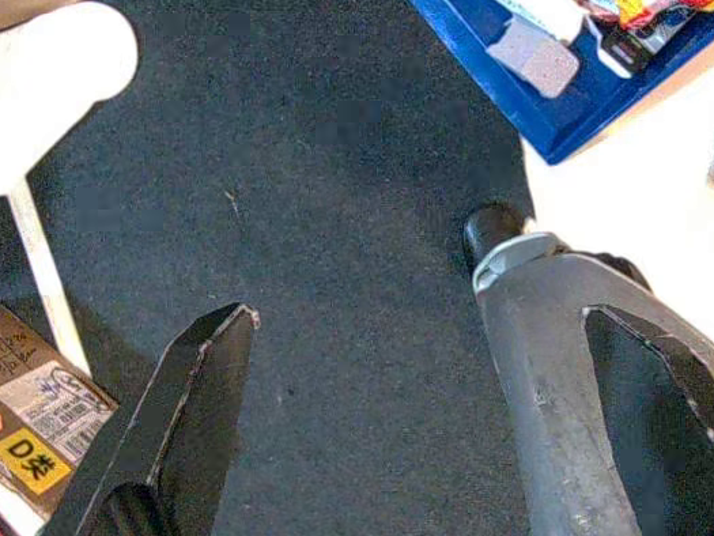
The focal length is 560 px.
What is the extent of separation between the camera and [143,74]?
65.9 cm

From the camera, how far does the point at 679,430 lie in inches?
2.96

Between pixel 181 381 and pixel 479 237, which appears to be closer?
pixel 181 381

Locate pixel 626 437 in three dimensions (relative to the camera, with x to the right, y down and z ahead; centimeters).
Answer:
(4.5, 2.9, 9.1)

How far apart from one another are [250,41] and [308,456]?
514mm

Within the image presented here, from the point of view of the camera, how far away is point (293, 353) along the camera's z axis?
697mm

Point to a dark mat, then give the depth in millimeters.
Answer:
(312, 200), 652 millimeters

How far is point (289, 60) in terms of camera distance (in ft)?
2.052

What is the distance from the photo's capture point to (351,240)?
0.652 meters

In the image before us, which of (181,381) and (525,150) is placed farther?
(525,150)

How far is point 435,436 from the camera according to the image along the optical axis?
68.2 centimetres

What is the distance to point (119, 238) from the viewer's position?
2.338 feet

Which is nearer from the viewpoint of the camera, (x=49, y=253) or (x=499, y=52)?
(x=499, y=52)

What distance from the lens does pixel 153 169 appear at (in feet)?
2.240

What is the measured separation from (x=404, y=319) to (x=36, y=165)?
0.502m

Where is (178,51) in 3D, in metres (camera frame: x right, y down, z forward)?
(-0.208, -0.253, 0.647)

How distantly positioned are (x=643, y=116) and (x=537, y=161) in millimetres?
119

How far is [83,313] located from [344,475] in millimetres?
405
